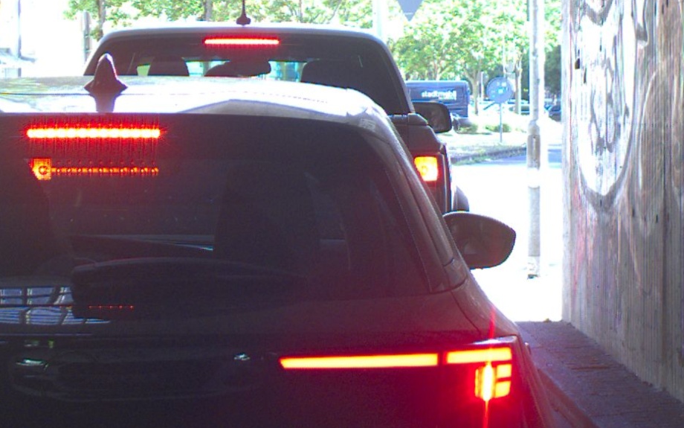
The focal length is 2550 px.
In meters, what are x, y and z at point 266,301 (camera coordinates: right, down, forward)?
(-0.13, 0.15, 4.53)

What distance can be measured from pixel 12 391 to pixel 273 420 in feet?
1.47

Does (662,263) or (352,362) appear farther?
(662,263)

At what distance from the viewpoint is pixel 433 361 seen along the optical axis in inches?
175

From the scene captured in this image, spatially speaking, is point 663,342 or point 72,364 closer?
point 72,364

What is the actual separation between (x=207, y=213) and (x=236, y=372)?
528 mm

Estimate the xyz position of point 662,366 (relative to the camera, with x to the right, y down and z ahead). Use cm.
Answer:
(159, 75, 1269)

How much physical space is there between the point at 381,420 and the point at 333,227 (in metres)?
0.38

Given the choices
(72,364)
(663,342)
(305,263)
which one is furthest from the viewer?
(663,342)

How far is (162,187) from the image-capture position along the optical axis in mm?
4715

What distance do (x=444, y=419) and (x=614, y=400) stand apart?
7656 millimetres

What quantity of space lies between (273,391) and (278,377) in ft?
0.13

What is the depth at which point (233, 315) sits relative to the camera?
4440mm

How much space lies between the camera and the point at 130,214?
4805 mm

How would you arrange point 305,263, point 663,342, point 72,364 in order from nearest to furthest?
point 72,364
point 305,263
point 663,342

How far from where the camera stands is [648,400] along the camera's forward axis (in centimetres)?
1202

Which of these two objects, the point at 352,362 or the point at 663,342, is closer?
the point at 352,362

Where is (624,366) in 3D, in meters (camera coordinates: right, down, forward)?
(1.48, 0.79, 13.42)

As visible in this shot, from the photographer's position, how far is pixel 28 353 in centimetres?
422

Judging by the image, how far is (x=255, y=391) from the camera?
433 cm

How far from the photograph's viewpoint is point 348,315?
14.8 feet

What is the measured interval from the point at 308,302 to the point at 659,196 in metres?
8.35

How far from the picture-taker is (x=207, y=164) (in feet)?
15.6
